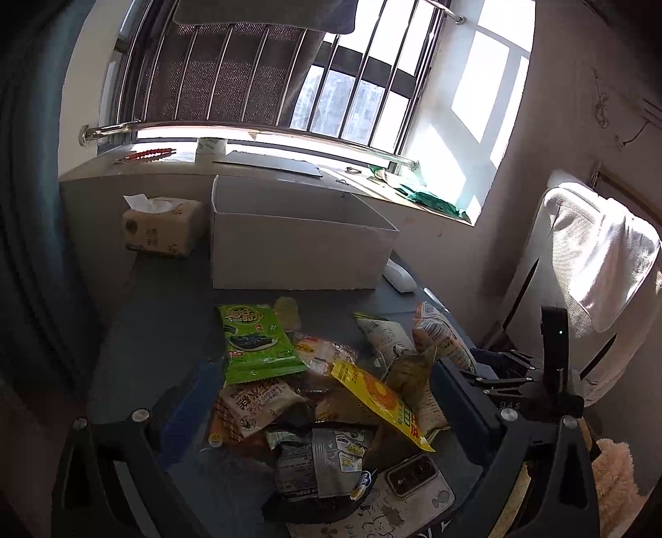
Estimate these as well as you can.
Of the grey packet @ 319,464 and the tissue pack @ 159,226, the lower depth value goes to the grey packet.
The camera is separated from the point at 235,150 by 73.4 centimeters.
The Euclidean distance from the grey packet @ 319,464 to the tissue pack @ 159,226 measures 39.9 centimeters.
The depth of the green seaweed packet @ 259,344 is 25.5 centimeters.
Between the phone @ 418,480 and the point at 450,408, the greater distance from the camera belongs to the phone @ 418,480.
